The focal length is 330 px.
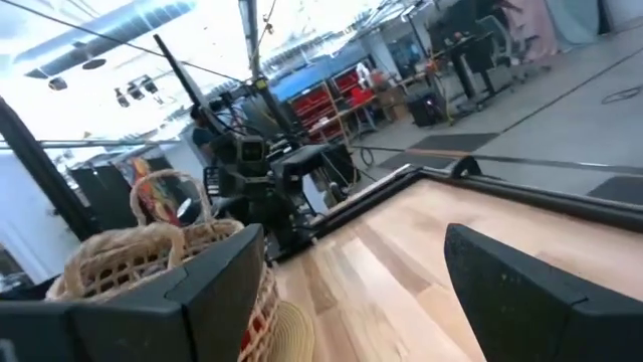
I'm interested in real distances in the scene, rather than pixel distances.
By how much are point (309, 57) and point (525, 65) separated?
10.298 ft

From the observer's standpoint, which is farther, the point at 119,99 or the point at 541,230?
the point at 119,99

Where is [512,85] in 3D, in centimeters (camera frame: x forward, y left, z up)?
(444.3, -257.7, 133.1)

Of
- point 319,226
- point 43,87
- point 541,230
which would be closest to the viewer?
point 541,230

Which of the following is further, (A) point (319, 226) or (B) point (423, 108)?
(B) point (423, 108)

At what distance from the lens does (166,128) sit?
15.455ft

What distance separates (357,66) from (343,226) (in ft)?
15.91

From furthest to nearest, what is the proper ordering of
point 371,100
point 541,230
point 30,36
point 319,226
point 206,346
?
point 371,100 > point 30,36 > point 319,226 > point 541,230 > point 206,346

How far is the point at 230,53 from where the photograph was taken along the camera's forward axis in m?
4.67

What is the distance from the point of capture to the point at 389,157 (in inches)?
172.83

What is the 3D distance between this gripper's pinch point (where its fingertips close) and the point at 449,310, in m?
0.34

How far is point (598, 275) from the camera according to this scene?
32.7 cm

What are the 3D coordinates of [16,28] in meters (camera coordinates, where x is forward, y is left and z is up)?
(3.290, 3.135, 1.565)

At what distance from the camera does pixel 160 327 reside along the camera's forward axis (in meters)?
0.05

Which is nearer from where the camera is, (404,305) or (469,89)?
(404,305)

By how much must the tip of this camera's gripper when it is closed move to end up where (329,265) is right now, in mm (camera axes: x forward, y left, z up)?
(534, 3, -145)

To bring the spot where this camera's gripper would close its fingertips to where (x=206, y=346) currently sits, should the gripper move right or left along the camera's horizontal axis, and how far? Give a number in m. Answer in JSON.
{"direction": "left", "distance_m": 0.035}

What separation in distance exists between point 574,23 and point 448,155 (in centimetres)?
274.2

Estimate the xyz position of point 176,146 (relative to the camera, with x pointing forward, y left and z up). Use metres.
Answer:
(4.798, 2.201, 0.541)

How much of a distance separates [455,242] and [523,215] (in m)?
0.45

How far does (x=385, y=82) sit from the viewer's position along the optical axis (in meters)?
5.27

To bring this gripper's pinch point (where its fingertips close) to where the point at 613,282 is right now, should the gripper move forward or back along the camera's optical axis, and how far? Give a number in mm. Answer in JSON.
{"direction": "forward", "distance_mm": 204}

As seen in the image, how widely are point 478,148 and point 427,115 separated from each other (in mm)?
1823

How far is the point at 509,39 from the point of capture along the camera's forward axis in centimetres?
451.4

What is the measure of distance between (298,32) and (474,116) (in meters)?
2.87

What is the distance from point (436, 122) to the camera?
15.715 ft

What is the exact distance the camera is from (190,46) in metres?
4.39
